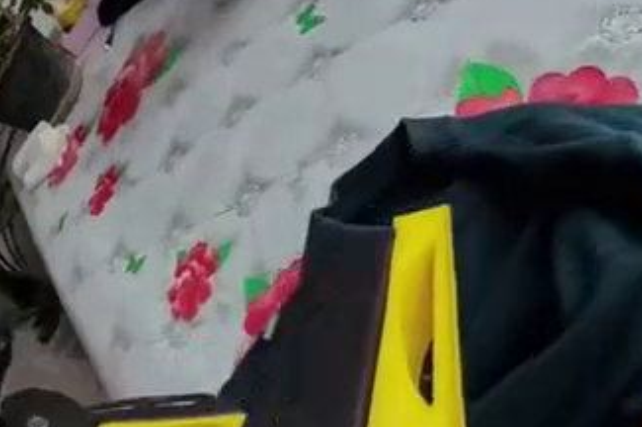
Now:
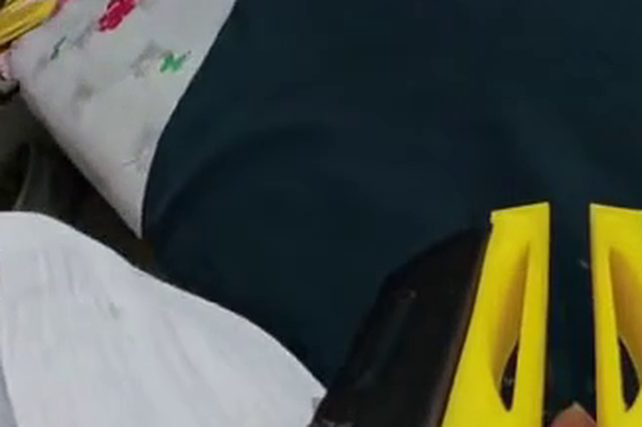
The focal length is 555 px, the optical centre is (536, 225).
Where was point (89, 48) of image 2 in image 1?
[85, 228]
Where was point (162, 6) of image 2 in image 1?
[132, 201]
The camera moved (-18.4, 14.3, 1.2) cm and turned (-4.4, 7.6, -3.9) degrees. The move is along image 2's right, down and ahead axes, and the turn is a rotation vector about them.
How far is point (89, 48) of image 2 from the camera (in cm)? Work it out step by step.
Same point in image 1: (85, 228)
Lens distortion: too large to triangulate
Depth ~ 58.6 cm
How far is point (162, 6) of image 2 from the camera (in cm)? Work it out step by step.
Same point in image 1: (132, 201)
Lens distortion: too large to triangulate
Depth ~ 55.6 cm
